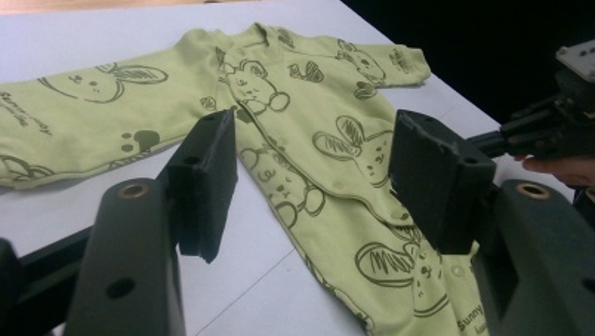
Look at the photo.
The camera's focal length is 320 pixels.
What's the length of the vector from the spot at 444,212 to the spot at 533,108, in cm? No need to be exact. 34 centimeters.
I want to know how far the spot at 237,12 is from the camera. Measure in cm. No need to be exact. 42 centimeters.
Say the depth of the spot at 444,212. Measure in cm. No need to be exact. 9 centimeters.
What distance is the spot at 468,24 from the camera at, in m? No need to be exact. 0.66 meters.
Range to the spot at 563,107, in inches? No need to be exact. 12 inches.
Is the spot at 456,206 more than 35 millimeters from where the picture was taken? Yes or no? Yes.
